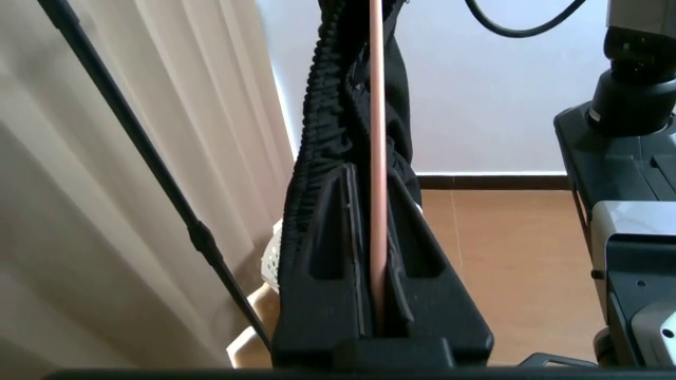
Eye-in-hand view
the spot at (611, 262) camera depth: 382 millimetres
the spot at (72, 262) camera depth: 598 millimetres
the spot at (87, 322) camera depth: 624 millimetres
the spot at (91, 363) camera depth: 641 millimetres
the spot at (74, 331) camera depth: 599 millimetres
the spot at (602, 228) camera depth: 389 millimetres
